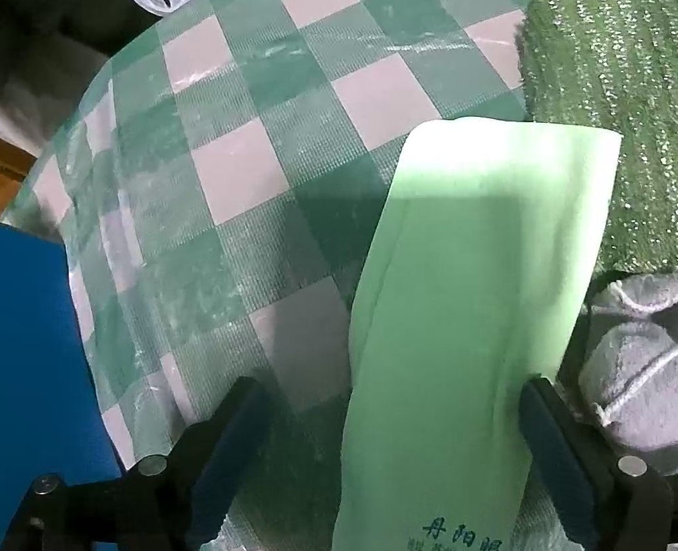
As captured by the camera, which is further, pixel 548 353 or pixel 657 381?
pixel 548 353

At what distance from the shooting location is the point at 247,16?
155 mm

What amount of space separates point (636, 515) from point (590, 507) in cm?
1.0

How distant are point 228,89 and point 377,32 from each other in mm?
65

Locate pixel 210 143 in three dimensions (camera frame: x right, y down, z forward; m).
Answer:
(-0.051, -0.050, 0.148)

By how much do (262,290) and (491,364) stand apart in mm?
74

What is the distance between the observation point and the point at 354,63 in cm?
14.5

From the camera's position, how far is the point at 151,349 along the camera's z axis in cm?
13.4

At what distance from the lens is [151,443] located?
0.14 m

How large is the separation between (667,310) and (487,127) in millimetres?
74

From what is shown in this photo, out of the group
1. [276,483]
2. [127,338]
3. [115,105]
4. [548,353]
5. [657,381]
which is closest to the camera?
[657,381]

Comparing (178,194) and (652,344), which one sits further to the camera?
(178,194)

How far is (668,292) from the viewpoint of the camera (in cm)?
7.9

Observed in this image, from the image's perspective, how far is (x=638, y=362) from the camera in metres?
0.07

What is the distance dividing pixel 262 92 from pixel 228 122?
0.02 m

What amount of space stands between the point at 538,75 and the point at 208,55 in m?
0.14

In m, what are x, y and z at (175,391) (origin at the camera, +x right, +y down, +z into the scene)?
(-0.056, 0.039, 0.127)

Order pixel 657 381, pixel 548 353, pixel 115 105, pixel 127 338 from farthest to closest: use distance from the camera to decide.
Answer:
pixel 115 105
pixel 127 338
pixel 548 353
pixel 657 381

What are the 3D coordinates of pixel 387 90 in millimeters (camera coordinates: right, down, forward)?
(16, -69, 141)

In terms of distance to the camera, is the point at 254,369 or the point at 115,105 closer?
the point at 254,369

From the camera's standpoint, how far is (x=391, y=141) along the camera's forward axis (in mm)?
137

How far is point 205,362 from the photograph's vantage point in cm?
12.7

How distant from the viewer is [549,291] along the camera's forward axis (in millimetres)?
96
